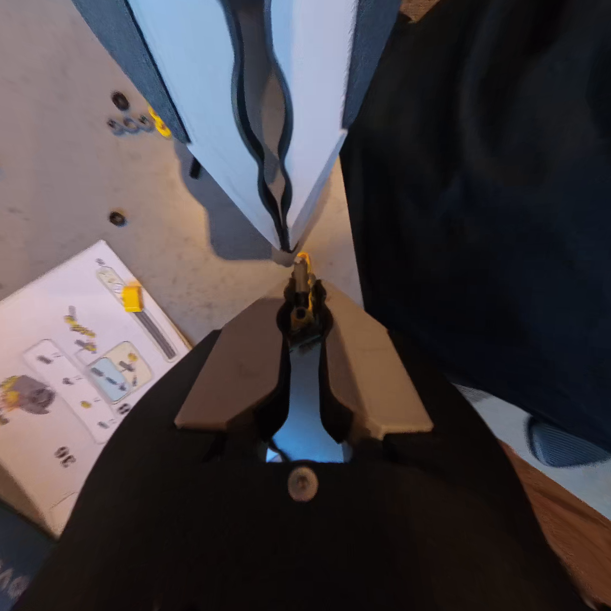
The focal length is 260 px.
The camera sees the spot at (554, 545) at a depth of 0.51 m.
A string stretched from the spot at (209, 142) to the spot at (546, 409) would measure 0.24 m.
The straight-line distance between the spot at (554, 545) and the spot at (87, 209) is 0.90 m.
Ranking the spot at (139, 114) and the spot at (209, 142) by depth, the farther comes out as the spot at (139, 114).
